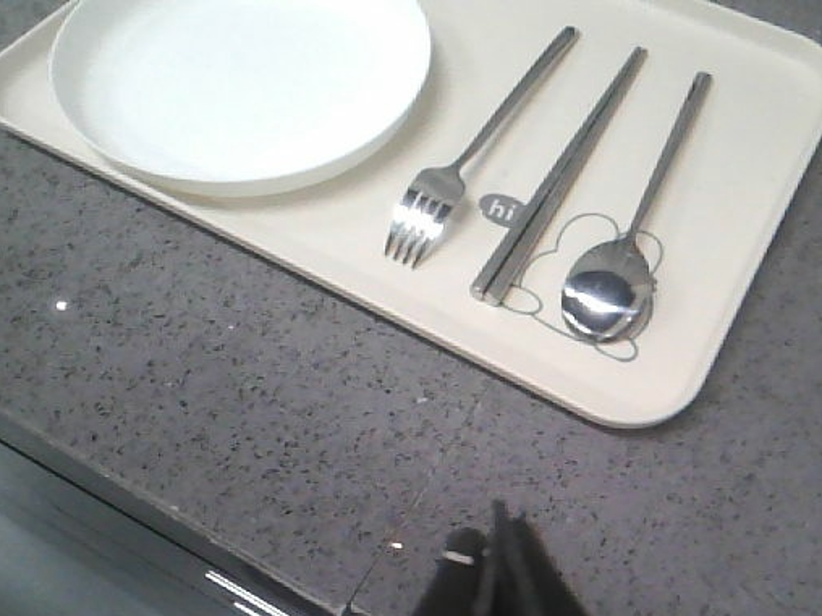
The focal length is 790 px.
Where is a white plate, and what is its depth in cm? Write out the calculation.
Location: (222, 97)
Edge pixels: (57, 97), (415, 97)
Apparent size = 415 - 57 = 358 px
Real size ≈ 16.9 cm
Distance = focal length * real size / apparent size = 790 * 16.9 / 358 = 37.3 cm
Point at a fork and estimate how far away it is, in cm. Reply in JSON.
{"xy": [434, 193], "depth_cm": 36.3}
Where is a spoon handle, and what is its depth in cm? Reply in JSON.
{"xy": [701, 81], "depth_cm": 42.6}
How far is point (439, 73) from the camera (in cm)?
42.2
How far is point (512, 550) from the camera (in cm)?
10.3
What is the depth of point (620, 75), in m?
0.426
